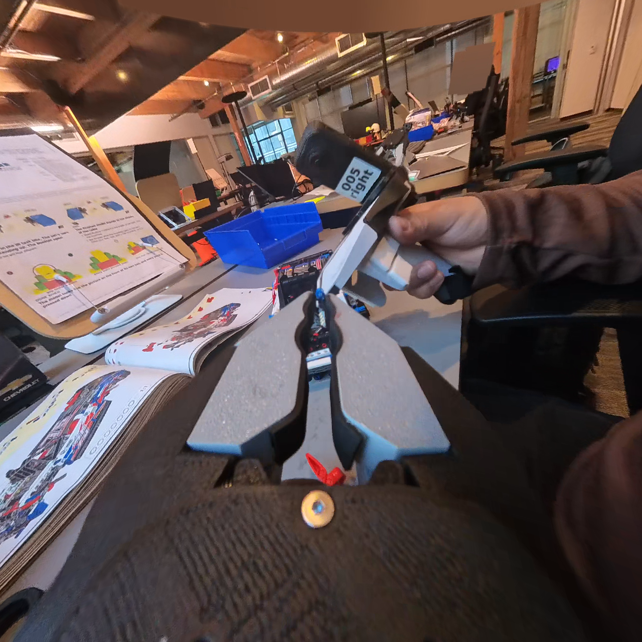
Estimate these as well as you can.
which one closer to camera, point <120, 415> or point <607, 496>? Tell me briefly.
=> Going with point <607, 496>.
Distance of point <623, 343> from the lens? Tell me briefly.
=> 0.299 m or so.
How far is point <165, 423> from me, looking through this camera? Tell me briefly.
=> I'd estimate 0.069 m.
